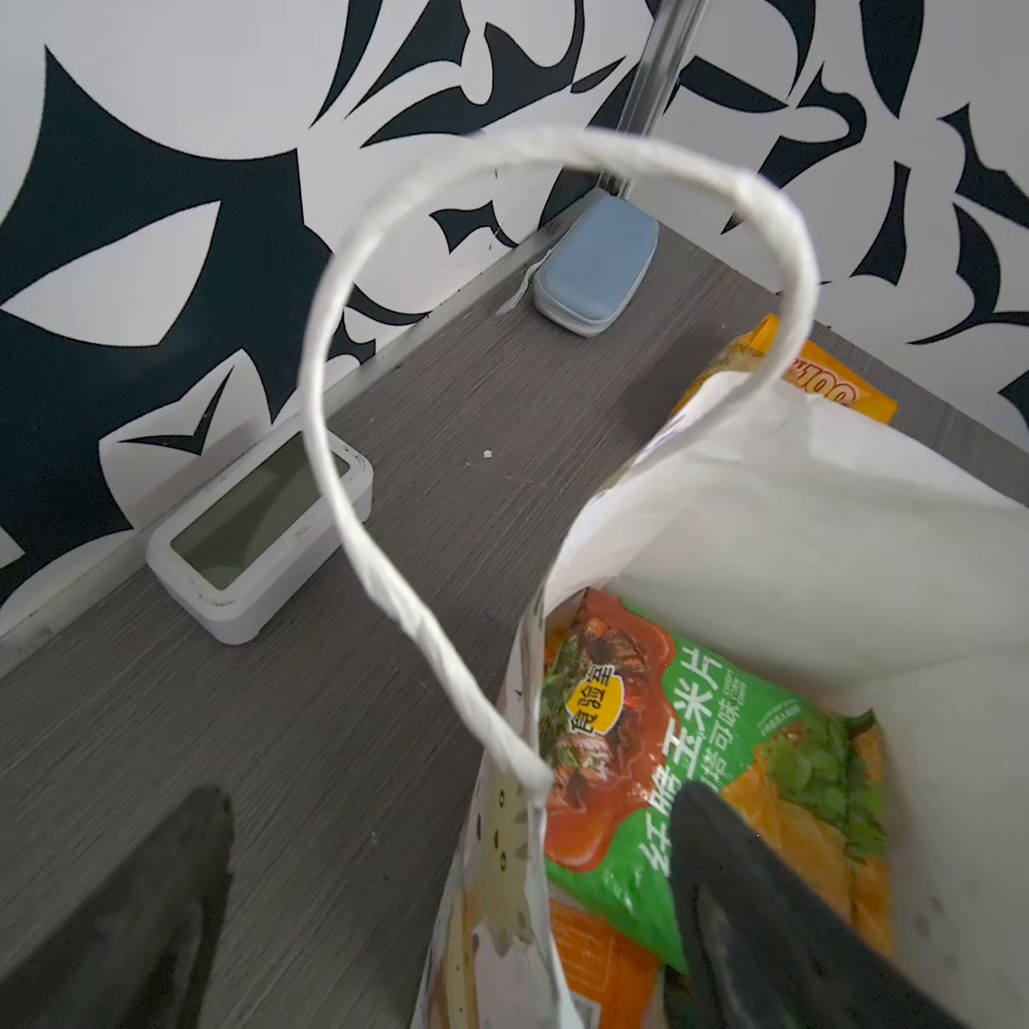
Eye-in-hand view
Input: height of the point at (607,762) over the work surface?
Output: 15 centimetres
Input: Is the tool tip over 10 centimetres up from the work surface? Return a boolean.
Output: true
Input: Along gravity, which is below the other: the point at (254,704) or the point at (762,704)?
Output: the point at (254,704)
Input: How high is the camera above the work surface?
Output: 37 centimetres
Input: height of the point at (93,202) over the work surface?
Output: 19 centimetres
